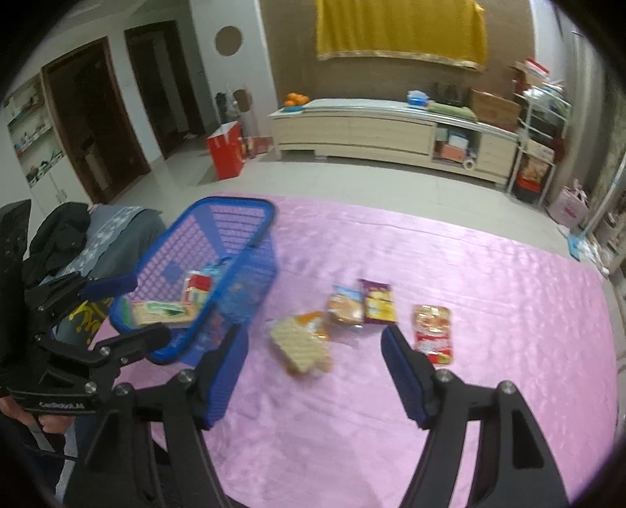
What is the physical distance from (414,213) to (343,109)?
80.9cm

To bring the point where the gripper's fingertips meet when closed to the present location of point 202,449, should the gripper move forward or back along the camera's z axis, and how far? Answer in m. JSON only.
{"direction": "back", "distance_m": 0.082}

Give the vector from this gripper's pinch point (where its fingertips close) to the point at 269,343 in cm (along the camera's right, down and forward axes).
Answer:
(-6.6, 7.6, 20.1)

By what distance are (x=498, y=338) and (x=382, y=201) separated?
107.7 cm

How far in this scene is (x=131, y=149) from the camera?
1.984 metres

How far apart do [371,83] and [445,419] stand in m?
1.924

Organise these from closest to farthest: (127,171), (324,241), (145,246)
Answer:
1. (324,241)
2. (145,246)
3. (127,171)

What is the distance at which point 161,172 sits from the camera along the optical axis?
2159 mm

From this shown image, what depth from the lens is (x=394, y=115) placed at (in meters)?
1.190

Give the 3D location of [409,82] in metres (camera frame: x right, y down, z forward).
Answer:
(0.678, -1.305, 1.226)

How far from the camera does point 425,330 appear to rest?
0.998ft

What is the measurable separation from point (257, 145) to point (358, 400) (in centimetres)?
215.1

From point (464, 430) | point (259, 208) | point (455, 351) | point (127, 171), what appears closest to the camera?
point (464, 430)

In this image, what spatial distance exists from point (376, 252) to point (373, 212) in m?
0.117

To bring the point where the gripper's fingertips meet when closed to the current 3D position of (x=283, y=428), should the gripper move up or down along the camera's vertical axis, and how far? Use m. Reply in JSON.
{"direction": "down", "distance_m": 0.167}

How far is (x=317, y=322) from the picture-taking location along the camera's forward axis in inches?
13.40

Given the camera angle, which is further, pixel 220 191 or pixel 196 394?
pixel 220 191

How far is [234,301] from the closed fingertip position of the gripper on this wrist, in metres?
0.188

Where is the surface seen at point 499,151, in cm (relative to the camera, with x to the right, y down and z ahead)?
(118.2, -73.3, 105.0)

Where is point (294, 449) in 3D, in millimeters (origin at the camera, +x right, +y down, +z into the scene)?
(-24, 224, 228)

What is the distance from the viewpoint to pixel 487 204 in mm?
1143

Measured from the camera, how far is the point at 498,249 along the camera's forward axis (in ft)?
1.262

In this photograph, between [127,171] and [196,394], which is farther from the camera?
[127,171]

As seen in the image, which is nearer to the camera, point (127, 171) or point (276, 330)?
point (276, 330)

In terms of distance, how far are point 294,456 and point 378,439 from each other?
0.337ft

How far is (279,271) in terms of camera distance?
16.41 inches

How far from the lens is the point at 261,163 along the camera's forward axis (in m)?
1.736
